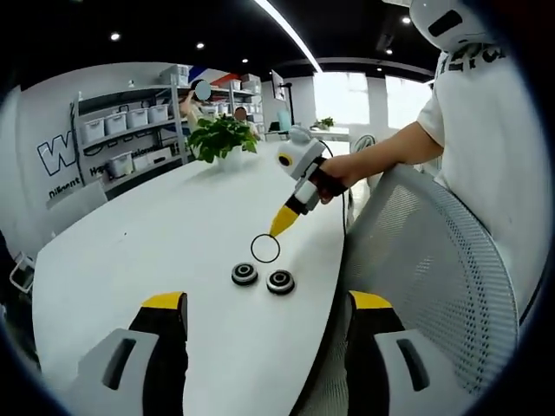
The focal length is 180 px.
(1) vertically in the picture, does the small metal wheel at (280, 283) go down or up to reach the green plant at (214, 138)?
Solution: up
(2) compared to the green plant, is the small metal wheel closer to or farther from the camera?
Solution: closer
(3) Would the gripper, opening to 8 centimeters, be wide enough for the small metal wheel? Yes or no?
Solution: Yes.
